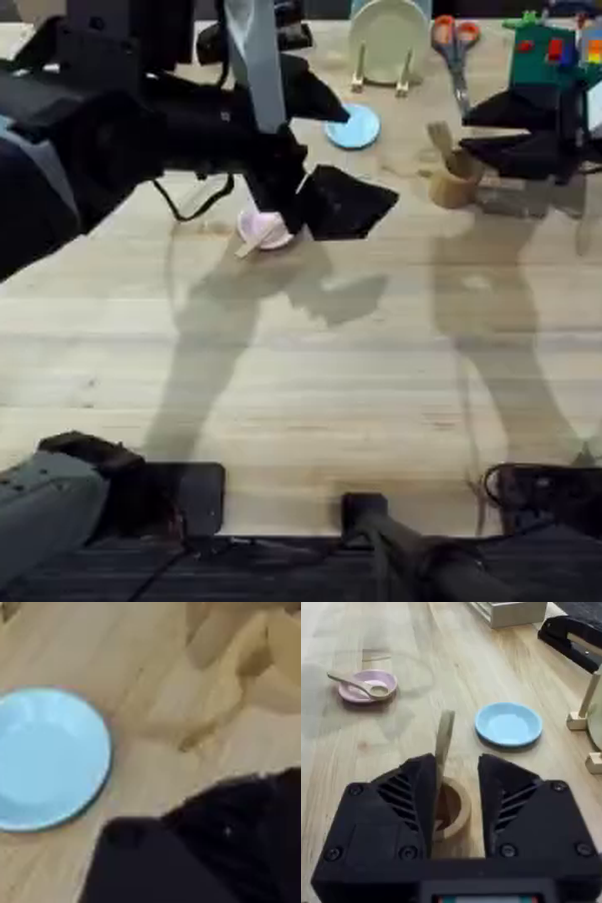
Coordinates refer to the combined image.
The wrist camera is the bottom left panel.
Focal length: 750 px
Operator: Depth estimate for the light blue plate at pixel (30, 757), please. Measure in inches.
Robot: 16.2
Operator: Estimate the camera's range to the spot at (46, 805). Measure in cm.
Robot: 39.6
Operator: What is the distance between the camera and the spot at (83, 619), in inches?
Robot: 17.6
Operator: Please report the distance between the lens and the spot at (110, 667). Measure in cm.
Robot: 43.3
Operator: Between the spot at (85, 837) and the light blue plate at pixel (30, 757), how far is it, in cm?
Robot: 5.3
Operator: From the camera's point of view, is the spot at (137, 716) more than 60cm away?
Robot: No.
